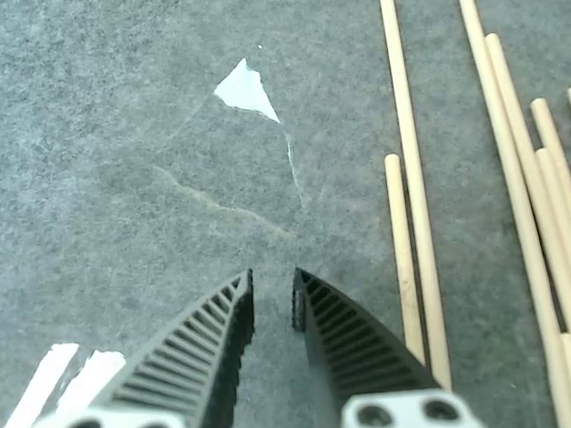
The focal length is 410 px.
Comparing how far pixel (178, 368) and the pale scrap at (247, 89) are from the camera, the farther is the pale scrap at (247, 89).
Between pixel (115, 402) and pixel (333, 65), the greater distance from the camera belongs to pixel (333, 65).
Seen from the camera, pixel (16, 410) lies at a depth of 6 inches.
The z-distance from the camera to pixel (252, 155) is 6 inches.
Straight-line distance, the pale scrap at (247, 89) to pixel (115, 402): 5 inches.
The depth at pixel (464, 107) is 7 inches.
Judging by eye, pixel (137, 341) is 6 inches from the camera.
